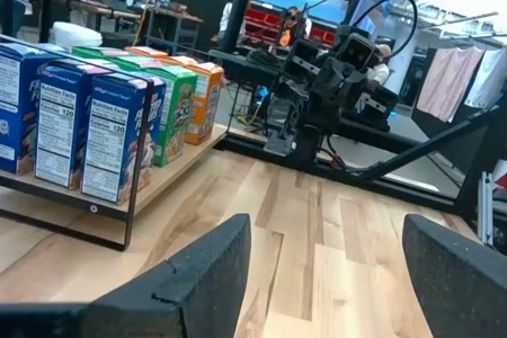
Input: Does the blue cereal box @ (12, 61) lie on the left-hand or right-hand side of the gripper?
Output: left
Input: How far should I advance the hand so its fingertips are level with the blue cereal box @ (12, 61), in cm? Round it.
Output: 24 cm
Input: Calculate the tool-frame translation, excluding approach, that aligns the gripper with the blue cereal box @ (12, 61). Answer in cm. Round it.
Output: 27 cm left and 3 cm up
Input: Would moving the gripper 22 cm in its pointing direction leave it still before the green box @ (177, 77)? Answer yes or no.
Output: yes
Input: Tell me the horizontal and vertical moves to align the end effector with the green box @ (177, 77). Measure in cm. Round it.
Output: 16 cm left and 0 cm up
